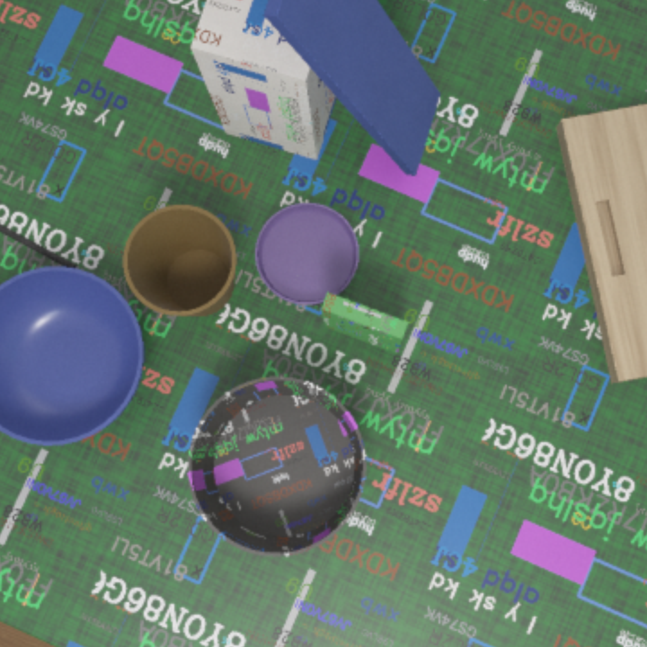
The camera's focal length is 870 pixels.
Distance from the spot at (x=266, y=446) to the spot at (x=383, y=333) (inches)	5.4
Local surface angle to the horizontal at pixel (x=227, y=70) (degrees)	90
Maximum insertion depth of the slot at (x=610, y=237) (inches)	0.3
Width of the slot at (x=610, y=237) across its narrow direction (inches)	0.4
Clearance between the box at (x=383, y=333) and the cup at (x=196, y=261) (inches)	2.6
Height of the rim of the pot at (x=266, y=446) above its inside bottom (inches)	2.4
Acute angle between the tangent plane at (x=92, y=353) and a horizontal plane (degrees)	0
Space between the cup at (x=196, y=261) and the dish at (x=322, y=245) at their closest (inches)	0.7
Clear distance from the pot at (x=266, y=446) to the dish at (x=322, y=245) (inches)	2.6
